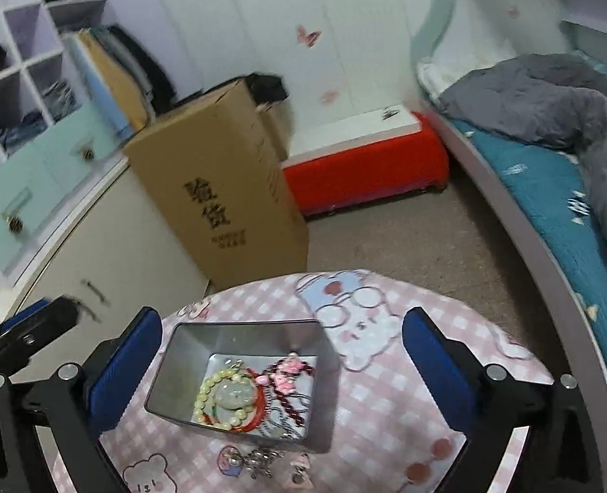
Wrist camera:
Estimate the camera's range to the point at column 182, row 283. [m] 1.183 meters
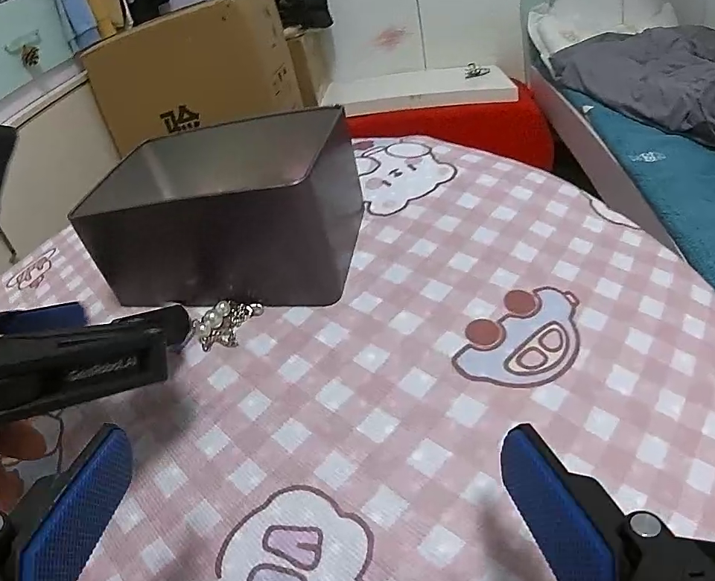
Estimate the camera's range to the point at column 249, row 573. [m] 0.132 meters
